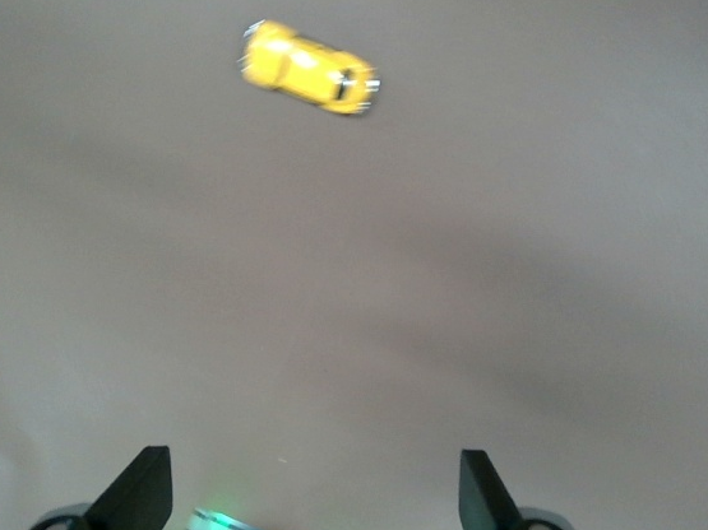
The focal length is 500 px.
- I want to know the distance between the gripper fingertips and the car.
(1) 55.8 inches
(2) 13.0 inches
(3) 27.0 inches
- 2
